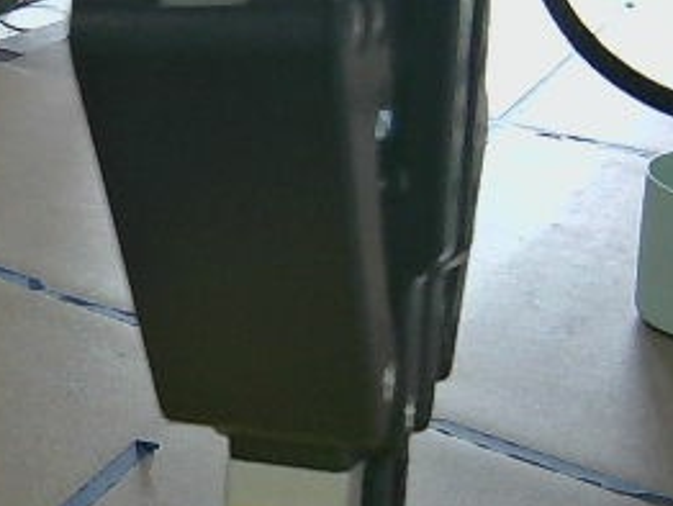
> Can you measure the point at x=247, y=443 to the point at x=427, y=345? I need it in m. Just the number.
0.035
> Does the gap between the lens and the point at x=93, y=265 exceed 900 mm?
No
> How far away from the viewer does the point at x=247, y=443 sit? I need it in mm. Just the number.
180
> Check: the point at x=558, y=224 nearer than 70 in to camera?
Yes
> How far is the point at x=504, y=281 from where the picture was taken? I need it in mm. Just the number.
709
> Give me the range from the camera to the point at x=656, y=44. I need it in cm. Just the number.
115.1
